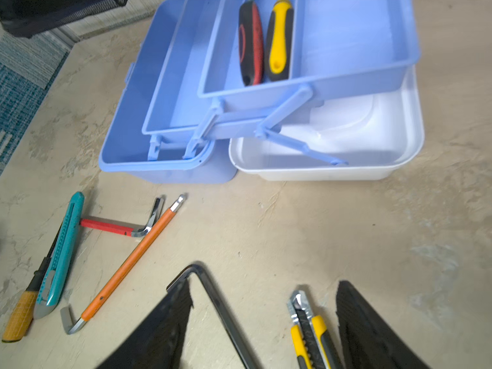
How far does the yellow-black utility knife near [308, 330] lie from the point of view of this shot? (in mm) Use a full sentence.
The photo places the yellow-black utility knife near [308, 330] at a depth of 179 mm.

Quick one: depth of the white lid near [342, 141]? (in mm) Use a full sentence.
The z-distance from the camera to the white lid near [342, 141] is 231 mm.

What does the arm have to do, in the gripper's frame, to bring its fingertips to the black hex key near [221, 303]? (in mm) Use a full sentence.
To bring the fingertips to the black hex key near [221, 303], the gripper must move 39 mm to the left, 120 mm down and 78 mm forward.

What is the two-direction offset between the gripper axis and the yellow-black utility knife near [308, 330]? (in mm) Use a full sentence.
Aiming the tool tip at the yellow-black utility knife near [308, 330] without moving forward requires 39 mm to the right and 102 mm down.

